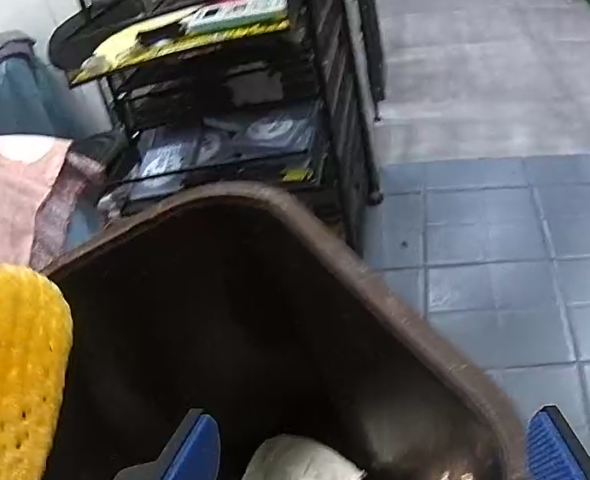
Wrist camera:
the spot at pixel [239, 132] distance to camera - 82.3 centimeters
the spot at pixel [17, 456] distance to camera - 13.9 centimeters
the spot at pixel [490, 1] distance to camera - 330.8 centimeters
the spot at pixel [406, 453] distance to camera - 30.5 centimeters
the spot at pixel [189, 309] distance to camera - 38.2 centimeters
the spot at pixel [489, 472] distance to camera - 18.3 centimeters
